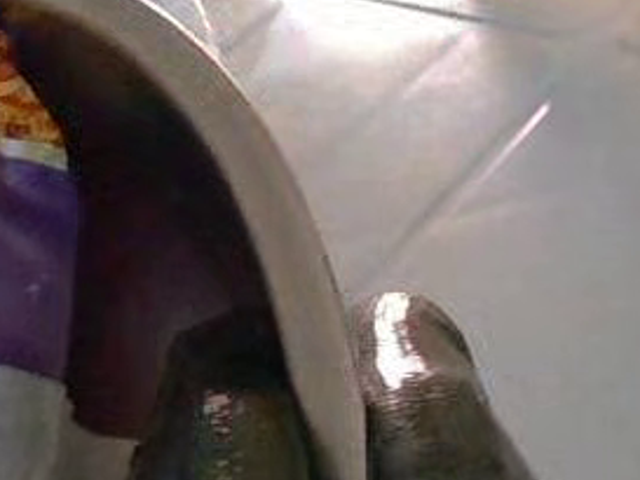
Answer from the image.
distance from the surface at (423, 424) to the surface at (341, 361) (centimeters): 0.9
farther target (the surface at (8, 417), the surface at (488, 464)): surface at (8, 417)
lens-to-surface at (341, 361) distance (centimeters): 7.3
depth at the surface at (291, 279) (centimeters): 7.7
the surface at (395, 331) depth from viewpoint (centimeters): 7.4
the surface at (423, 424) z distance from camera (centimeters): 6.6
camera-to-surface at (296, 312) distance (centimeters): 7.6
